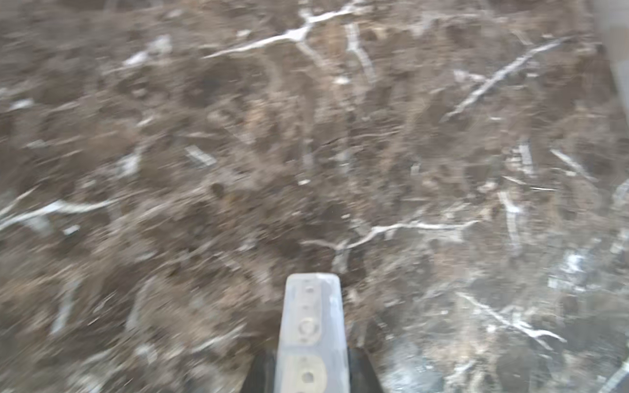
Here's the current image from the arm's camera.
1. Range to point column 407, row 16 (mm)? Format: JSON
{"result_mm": 394}
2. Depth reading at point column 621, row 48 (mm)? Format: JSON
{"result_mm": 547}
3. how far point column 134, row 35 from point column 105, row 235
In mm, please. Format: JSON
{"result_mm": 172}
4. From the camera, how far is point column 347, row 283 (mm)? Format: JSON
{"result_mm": 342}
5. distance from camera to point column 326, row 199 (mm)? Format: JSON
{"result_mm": 343}
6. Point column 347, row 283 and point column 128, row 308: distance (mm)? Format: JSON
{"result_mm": 201}
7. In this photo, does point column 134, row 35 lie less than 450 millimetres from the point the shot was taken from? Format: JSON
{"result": true}
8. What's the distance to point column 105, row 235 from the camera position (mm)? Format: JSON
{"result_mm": 277}
